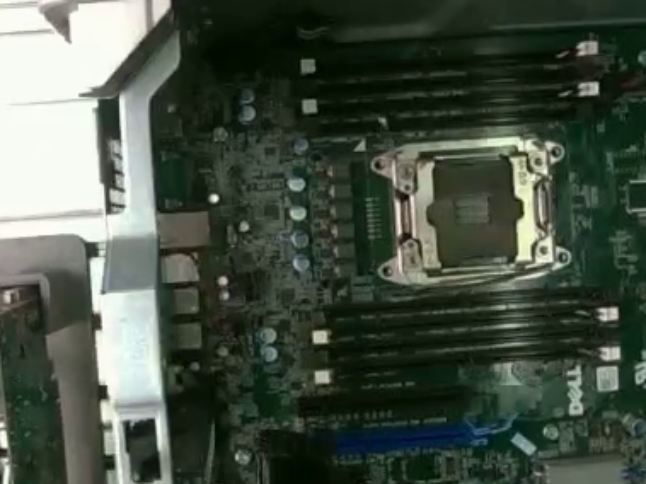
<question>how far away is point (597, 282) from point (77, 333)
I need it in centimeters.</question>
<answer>roughly 28.4 centimeters</answer>
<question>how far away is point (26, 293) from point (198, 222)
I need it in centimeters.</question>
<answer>roughly 8.9 centimeters</answer>
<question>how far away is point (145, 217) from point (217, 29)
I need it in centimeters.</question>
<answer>roughly 13.7 centimeters</answer>
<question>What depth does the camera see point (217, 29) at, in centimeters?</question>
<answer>It's 31.6 centimeters away.</answer>
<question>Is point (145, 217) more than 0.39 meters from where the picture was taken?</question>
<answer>No.</answer>
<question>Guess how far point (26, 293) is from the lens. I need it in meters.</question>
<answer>It's roughly 0.309 meters from the lens.</answer>
